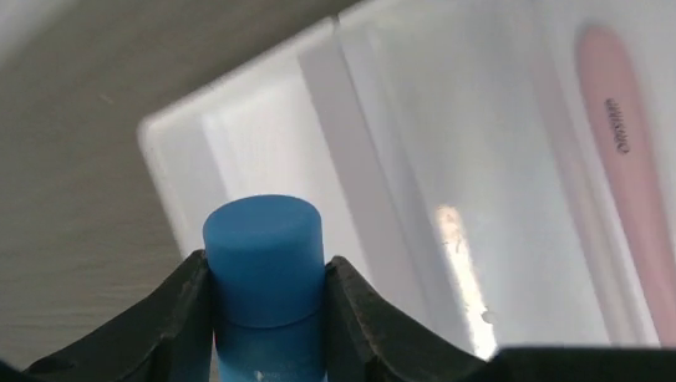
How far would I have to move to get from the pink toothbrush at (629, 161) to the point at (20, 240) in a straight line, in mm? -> 508 mm
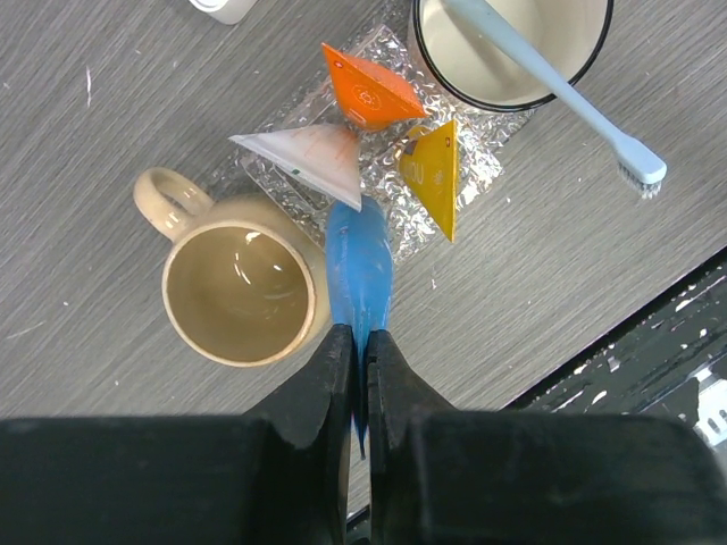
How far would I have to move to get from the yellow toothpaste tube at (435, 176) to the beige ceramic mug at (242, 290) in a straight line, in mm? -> 186 mm
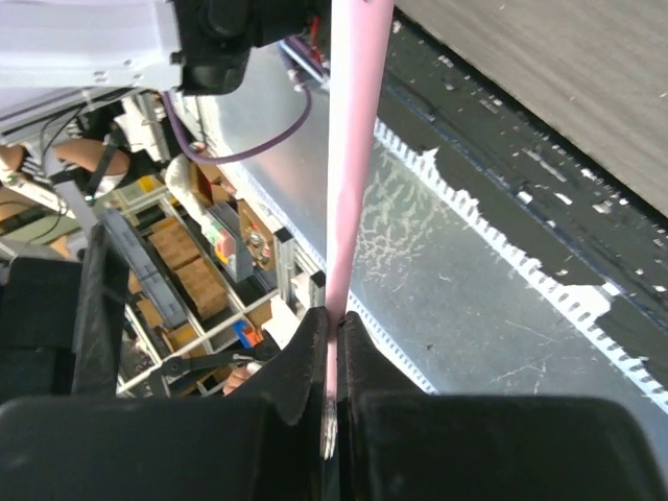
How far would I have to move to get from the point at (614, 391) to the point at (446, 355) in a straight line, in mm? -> 235 mm
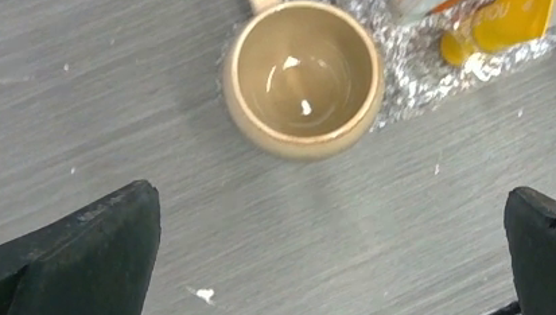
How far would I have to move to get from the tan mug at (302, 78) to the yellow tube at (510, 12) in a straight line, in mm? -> 159 mm
